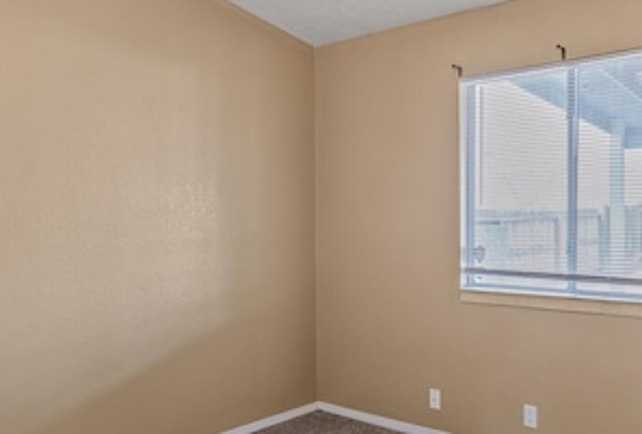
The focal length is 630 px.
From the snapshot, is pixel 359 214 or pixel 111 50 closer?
pixel 111 50

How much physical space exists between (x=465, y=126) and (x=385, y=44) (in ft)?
2.69

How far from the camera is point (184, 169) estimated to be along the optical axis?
150 inches

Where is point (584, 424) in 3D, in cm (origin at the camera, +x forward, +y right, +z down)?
(316, 139, 109)

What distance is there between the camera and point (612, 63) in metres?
3.15

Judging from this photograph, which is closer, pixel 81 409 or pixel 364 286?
pixel 81 409

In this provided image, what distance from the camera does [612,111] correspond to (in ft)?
10.3

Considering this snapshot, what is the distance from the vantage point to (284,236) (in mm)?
4376

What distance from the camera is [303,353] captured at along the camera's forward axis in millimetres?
4497

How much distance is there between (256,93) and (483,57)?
1.48 metres

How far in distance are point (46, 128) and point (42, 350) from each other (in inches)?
42.8

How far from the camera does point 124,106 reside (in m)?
3.55

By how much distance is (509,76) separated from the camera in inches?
141

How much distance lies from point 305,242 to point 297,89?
1078 mm

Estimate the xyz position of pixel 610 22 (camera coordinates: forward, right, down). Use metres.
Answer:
(3.12, 1.49, -0.99)

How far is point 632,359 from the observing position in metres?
3.01

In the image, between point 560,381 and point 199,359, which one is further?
point 199,359

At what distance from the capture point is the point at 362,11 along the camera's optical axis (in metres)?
3.91

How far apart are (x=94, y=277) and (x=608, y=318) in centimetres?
267

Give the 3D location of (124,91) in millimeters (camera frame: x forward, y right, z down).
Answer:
(3554, -1041, -674)

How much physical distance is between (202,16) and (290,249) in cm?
160
